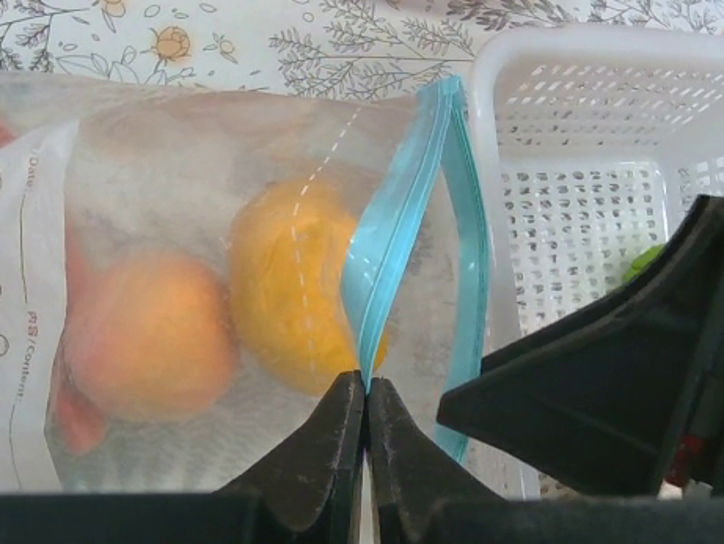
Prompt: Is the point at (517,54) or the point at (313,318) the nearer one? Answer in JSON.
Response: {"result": "point at (313,318)"}

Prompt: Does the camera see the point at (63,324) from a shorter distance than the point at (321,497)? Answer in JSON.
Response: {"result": false}

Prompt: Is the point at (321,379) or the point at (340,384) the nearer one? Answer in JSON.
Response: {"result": "point at (340,384)"}

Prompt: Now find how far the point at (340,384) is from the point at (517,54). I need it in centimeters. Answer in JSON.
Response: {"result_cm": 22.8}

